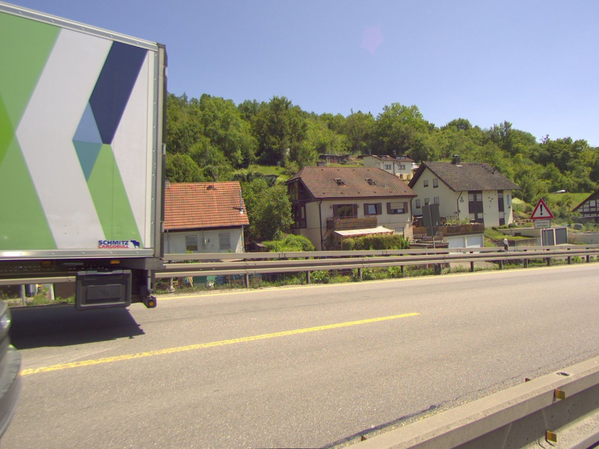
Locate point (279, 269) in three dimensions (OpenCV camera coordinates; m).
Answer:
(-0.56, 1.20, 10.15)

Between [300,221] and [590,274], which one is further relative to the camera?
[300,221]

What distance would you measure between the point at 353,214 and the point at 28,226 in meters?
33.9

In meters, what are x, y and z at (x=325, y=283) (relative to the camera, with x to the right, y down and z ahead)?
(0.72, 1.61, 10.45)

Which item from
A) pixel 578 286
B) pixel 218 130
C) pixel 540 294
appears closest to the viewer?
pixel 218 130

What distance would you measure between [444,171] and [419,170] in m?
4.31

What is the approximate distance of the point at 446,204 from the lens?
5516 cm

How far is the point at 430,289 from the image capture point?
937 centimetres

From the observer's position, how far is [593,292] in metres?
9.28

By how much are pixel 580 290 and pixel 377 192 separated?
30.7 metres

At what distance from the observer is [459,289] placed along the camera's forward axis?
962 cm

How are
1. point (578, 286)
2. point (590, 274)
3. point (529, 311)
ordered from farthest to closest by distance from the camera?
point (590, 274)
point (578, 286)
point (529, 311)

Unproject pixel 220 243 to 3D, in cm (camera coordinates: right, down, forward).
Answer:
(-120, 27, 559)

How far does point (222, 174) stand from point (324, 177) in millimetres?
35084

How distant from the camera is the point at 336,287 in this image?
32.1ft

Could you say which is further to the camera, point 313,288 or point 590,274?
point 590,274

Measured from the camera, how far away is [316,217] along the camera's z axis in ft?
122

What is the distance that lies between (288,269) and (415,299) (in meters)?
3.68

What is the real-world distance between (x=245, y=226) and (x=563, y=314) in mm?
32581

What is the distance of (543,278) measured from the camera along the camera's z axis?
38.6 ft

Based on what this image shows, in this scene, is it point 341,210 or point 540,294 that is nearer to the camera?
point 540,294

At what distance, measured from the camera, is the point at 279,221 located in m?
36.9

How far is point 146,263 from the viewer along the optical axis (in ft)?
8.43
